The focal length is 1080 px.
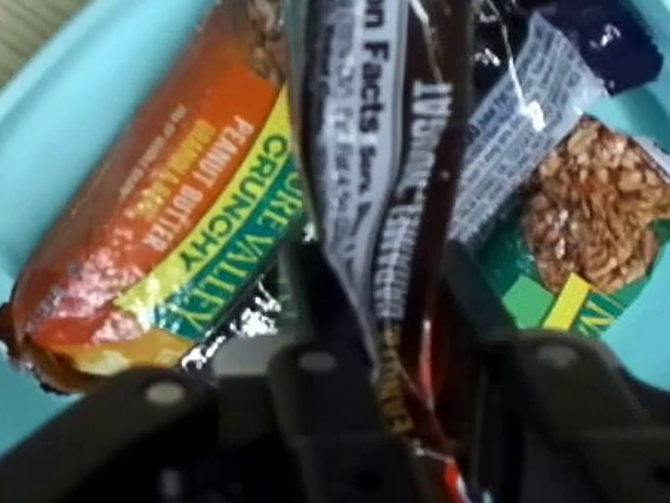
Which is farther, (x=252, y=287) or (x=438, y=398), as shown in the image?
(x=252, y=287)

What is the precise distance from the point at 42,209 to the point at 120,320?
3.7cm

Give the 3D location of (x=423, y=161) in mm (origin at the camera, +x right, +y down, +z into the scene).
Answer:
(11, -12, 144)

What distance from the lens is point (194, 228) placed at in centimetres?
23.0

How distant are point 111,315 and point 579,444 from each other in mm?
145

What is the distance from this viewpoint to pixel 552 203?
264mm

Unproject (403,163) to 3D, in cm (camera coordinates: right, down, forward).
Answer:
(0.9, -1.2, 14.3)

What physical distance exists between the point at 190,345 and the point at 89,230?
37mm

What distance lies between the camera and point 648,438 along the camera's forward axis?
11.0 centimetres

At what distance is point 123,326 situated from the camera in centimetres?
23.6

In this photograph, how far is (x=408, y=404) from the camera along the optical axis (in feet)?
0.501

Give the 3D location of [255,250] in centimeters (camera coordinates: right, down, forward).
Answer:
(-1.8, 0.0, 23.8)

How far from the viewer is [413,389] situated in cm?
15.2

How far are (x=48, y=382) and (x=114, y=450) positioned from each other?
0.449 ft

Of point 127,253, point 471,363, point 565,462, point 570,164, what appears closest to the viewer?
point 565,462

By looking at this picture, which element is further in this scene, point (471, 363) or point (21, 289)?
point (21, 289)

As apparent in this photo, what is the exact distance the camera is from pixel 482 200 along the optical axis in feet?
0.837

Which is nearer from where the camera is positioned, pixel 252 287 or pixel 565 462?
pixel 565 462

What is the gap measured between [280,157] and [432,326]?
0.086 m

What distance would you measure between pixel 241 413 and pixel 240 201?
10.8cm

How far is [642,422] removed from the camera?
0.398ft

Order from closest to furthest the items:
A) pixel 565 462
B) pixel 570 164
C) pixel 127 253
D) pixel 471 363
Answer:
pixel 565 462
pixel 471 363
pixel 127 253
pixel 570 164

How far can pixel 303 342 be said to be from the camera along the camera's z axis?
0.134 meters
